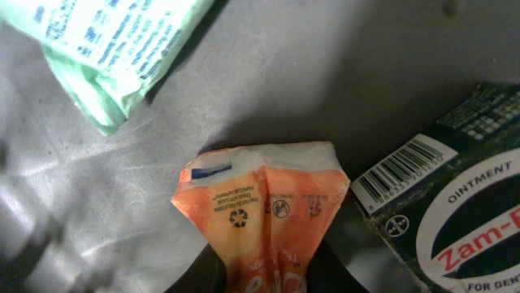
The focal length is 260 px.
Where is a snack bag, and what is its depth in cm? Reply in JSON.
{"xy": [261, 194], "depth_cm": 7.2}
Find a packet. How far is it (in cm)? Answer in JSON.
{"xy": [112, 41], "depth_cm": 6.4}
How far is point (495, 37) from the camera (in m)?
0.082
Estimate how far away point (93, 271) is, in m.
0.112
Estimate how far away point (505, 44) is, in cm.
8.3
